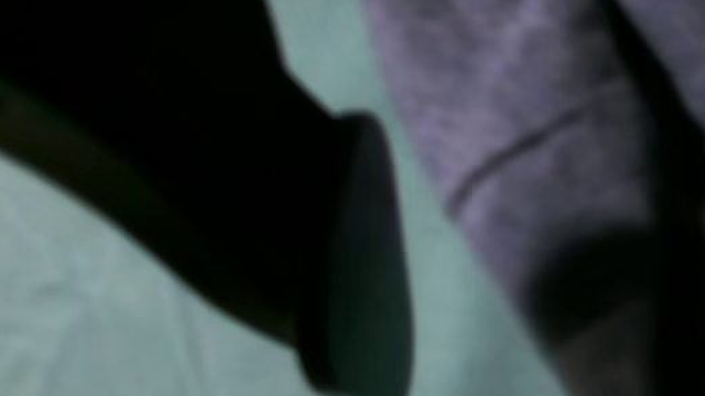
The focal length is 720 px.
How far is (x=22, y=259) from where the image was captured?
291mm

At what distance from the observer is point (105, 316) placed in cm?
25.8

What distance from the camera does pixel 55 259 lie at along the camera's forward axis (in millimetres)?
277

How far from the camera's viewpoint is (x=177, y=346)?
0.234 meters

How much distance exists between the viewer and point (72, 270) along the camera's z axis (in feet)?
0.889

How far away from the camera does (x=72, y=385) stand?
10.53 inches
